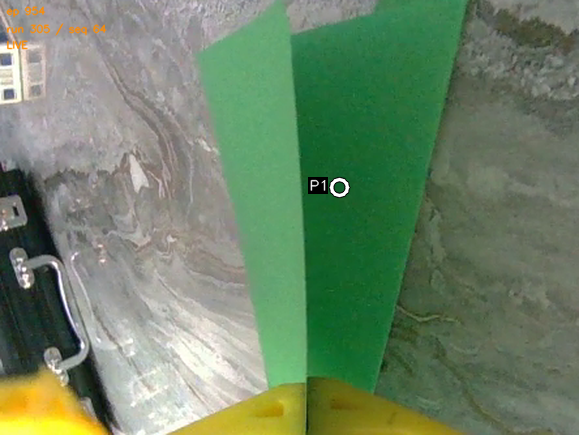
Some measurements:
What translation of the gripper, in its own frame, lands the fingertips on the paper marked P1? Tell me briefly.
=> Travel 0.3in to the right, 1.0in up and 1.7in forward.
